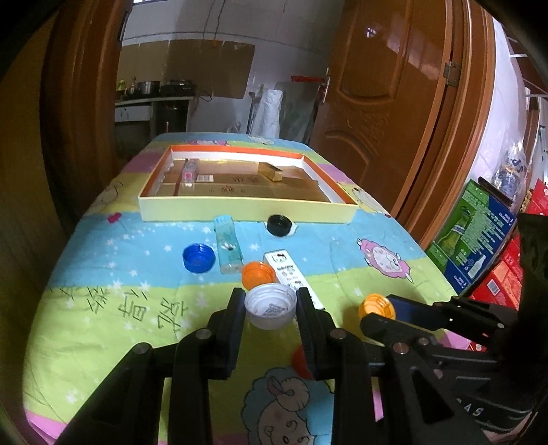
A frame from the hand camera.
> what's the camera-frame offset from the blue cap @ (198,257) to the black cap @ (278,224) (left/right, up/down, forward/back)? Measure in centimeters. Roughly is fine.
right by 8, up by 3, forward by 6
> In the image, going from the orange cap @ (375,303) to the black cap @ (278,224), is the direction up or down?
up
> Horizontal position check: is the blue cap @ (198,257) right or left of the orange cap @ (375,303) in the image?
left
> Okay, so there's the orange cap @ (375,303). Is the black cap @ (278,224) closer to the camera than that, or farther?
farther
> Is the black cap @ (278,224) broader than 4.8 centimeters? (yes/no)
No
